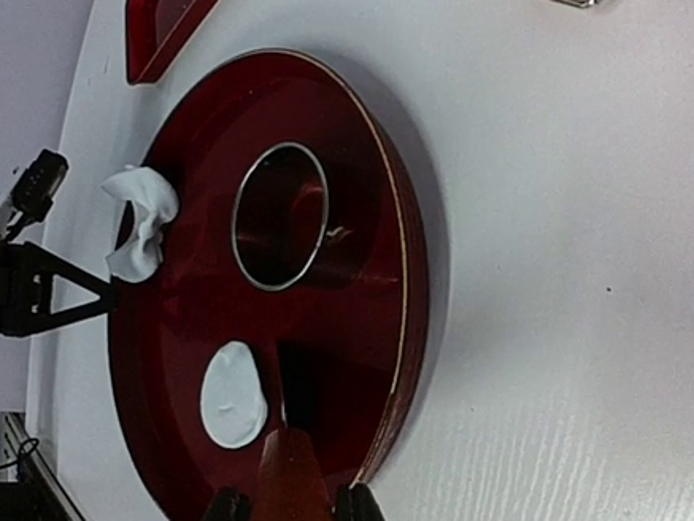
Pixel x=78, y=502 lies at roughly 0.51 meters from the camera.
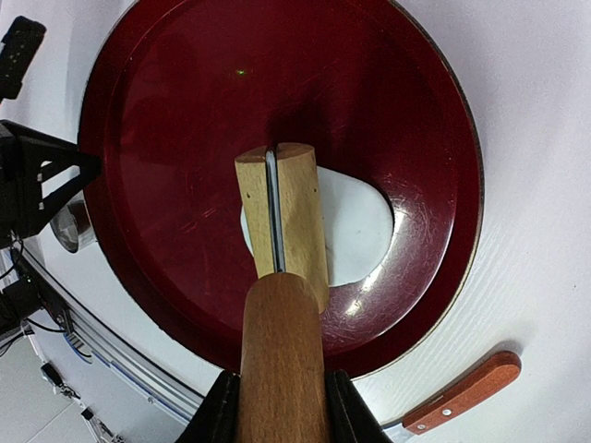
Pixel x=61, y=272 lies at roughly 0.38 meters from the camera.
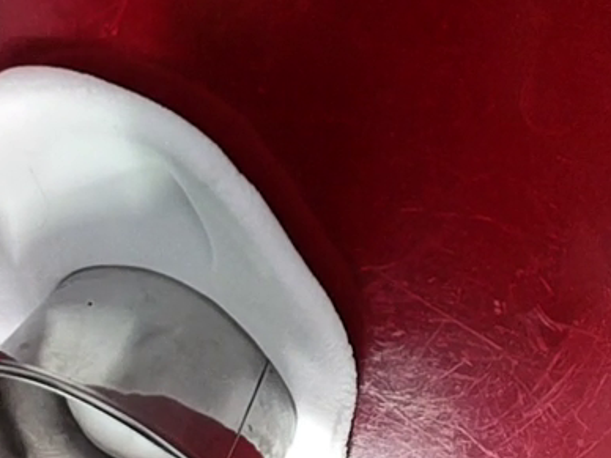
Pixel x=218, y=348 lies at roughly 0.10 meters from the camera.
